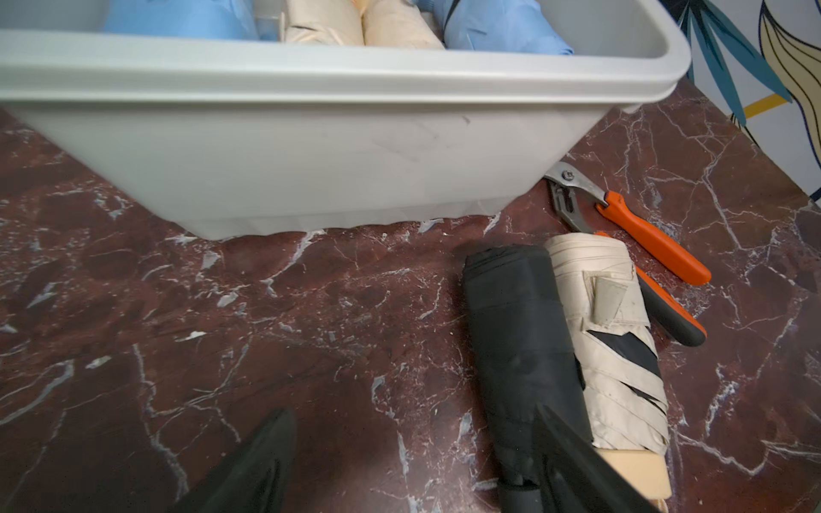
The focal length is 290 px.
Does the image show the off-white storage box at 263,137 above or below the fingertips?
above
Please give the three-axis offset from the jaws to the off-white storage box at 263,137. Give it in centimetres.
5.9cm left, 7.5cm up, 6.1cm forward
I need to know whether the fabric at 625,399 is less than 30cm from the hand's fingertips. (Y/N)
Y
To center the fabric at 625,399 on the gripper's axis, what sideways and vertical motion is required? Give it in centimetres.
13.7cm right, 7.1cm down
